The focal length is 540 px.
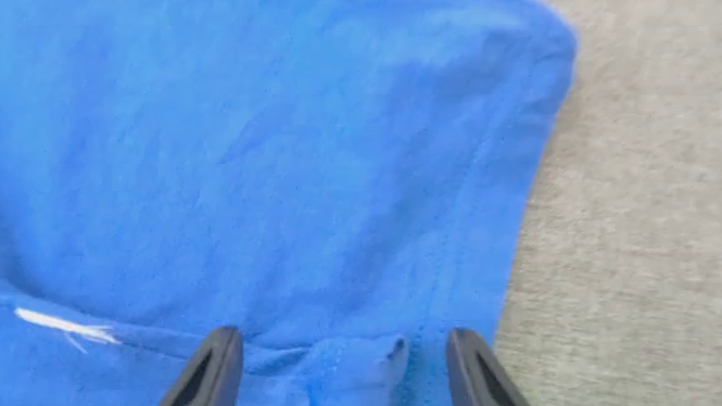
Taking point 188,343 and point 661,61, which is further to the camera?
point 661,61

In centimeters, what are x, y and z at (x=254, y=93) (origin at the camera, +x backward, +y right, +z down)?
(-16.4, -3.2, -3.2)

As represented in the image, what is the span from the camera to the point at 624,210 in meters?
0.161

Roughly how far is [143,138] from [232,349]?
8.5 cm

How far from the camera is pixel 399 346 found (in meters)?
0.123

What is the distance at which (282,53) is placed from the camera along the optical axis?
171mm

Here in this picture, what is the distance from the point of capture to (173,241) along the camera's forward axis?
0.467 ft

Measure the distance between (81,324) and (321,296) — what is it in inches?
2.34

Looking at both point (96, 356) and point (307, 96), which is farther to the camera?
point (307, 96)

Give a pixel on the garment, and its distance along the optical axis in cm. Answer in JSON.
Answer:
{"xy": [89, 157], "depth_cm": 15.1}

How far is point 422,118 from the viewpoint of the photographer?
158mm

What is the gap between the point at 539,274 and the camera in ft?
0.490

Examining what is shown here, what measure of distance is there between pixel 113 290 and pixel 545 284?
0.381 ft

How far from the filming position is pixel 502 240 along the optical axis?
0.484ft

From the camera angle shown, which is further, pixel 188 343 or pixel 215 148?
pixel 215 148

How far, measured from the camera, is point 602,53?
18.8 cm

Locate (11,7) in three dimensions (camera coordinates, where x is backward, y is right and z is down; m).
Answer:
(-0.173, -0.111, -0.062)
